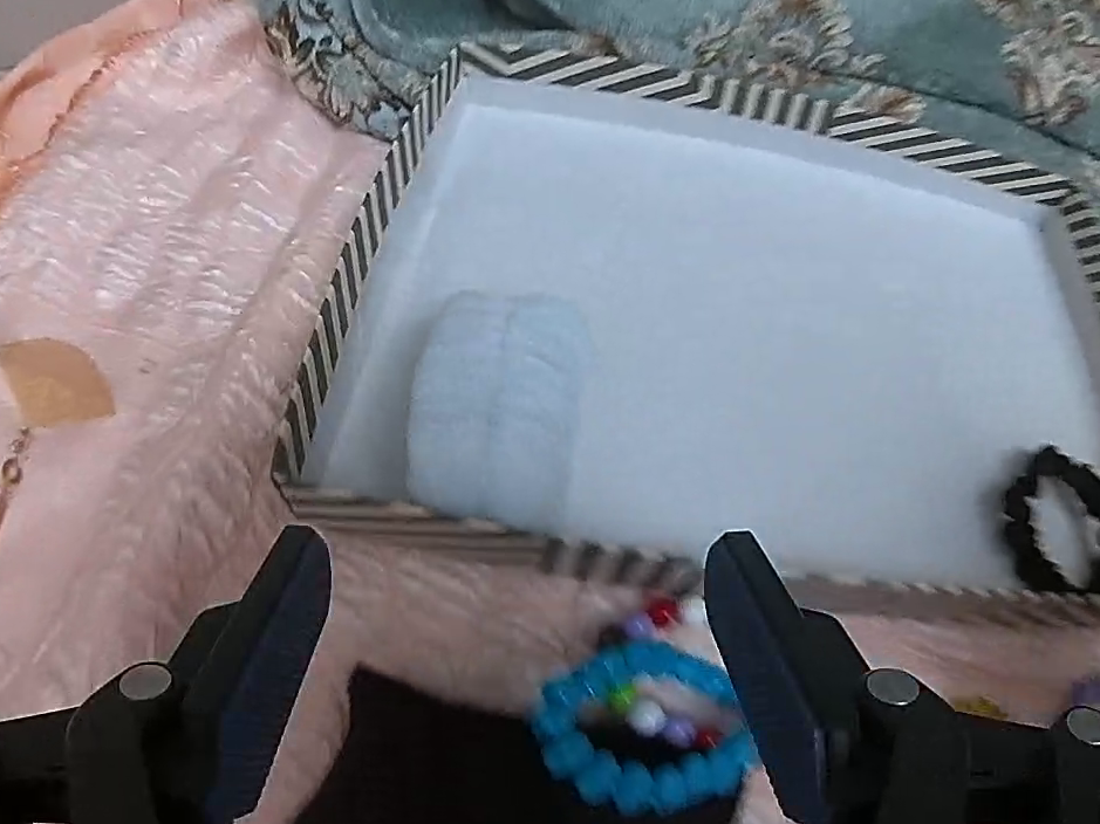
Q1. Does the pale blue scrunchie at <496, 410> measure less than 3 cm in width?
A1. no

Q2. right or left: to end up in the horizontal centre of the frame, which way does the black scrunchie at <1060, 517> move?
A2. left

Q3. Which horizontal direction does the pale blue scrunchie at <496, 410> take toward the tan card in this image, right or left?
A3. left

